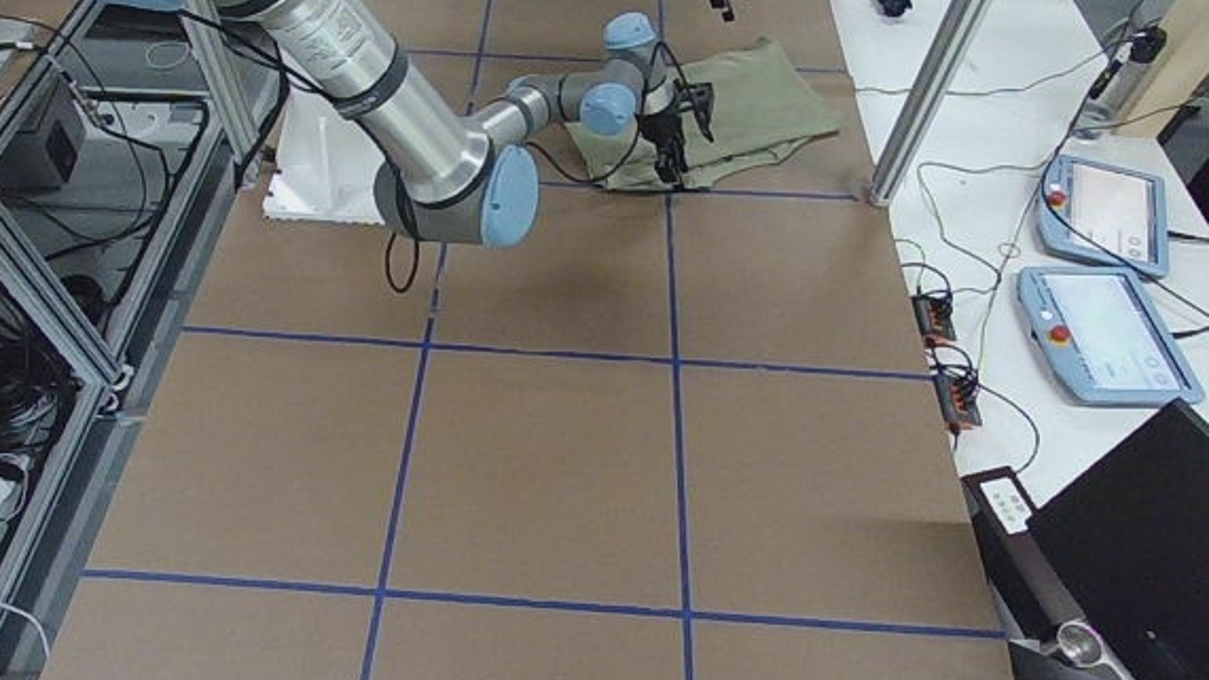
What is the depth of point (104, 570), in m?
1.039
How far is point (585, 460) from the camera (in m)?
1.140
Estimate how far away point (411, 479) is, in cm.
111.9
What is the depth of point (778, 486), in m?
1.118
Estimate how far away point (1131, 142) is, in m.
1.710
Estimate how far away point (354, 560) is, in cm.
105.5
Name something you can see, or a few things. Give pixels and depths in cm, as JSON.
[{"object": "black box under frame", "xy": [45, 159], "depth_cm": 244.3}, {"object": "black power adapter", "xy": [1000, 503], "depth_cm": 114.2}, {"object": "orange black connector block", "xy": [932, 310], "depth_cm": 138.1}]
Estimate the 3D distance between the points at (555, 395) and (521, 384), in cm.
5.6
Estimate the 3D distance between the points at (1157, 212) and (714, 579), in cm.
127.4
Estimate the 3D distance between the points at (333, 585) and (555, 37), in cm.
131.5
